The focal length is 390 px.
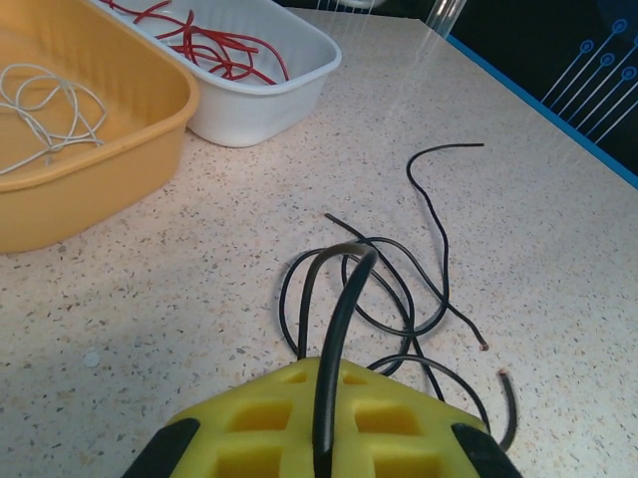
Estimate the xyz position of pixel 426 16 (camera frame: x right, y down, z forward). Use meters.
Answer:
(0.203, -0.421, 0.728)

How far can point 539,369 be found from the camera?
0.877ft

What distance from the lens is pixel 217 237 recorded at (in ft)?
0.845

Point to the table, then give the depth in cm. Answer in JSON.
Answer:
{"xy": [558, 248], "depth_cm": 37.1}

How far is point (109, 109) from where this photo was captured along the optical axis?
0.295 m

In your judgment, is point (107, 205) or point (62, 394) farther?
point (107, 205)

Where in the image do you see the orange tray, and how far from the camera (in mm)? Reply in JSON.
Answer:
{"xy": [120, 168], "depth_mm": 208}

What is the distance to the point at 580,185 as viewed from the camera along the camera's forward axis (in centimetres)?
47.3

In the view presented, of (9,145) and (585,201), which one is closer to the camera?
(9,145)

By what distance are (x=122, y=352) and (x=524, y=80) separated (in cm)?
73.2

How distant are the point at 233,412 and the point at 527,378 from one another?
0.255 m

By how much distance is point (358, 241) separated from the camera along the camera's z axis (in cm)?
29.3

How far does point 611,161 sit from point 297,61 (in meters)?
0.506

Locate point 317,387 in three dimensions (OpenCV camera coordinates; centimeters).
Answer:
(0.0, 2.5, 6.4)

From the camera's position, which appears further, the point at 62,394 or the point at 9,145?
the point at 9,145

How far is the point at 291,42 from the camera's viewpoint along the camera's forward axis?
1.258 ft

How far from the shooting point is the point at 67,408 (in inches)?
6.76

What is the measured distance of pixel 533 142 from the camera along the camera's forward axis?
0.513 meters

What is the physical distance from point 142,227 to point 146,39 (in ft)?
0.430
